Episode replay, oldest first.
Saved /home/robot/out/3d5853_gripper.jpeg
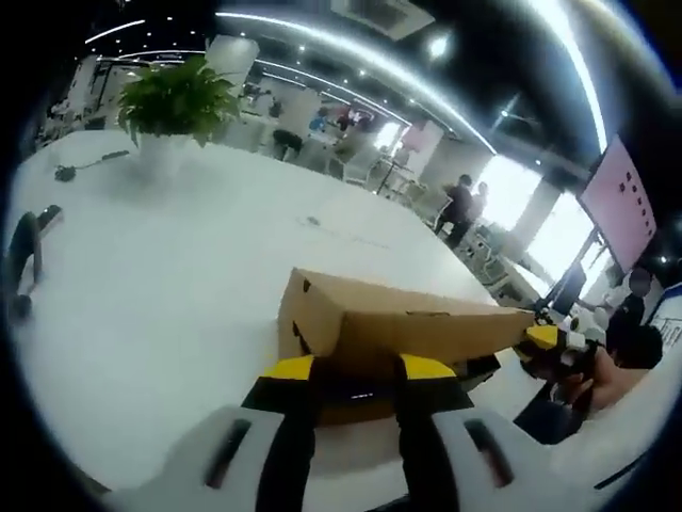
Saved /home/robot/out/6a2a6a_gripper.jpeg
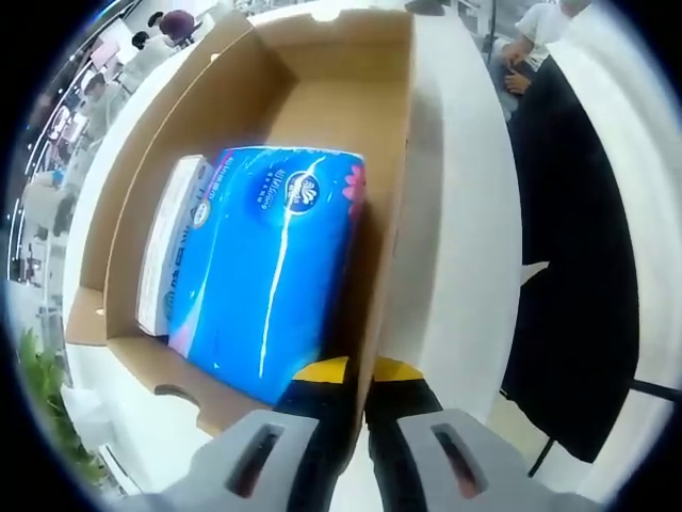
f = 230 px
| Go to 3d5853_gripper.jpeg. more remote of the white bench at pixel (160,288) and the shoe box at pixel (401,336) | white bench |
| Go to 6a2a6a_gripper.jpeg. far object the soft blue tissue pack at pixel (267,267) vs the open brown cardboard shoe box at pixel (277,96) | open brown cardboard shoe box |
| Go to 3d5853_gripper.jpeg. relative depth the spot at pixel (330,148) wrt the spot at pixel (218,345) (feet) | 8 |
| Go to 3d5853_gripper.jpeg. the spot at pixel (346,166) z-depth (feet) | 9 |
